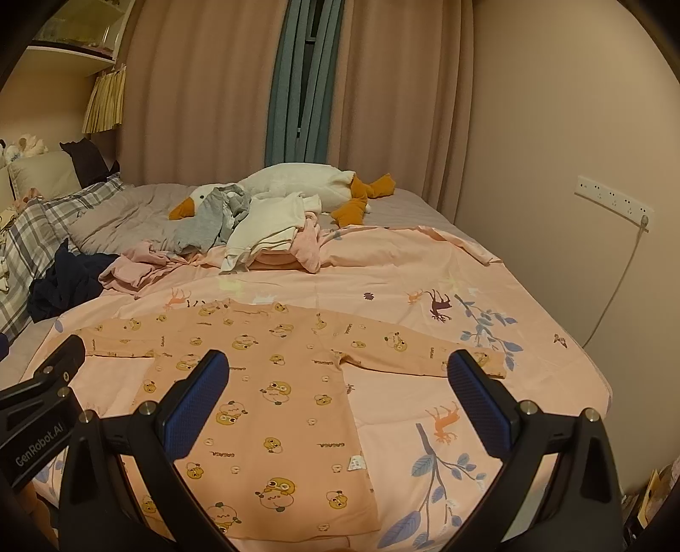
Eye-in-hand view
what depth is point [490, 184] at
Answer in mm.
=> Roughly 1288 mm.
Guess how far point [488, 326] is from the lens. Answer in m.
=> It's 0.552 m away.
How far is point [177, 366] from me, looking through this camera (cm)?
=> Depth: 37.1 cm.
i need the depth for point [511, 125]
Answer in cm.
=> Estimated at 102.0 cm.
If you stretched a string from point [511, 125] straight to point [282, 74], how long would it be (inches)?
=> Roughly 50.1 in in a straight line.
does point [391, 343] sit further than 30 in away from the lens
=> No
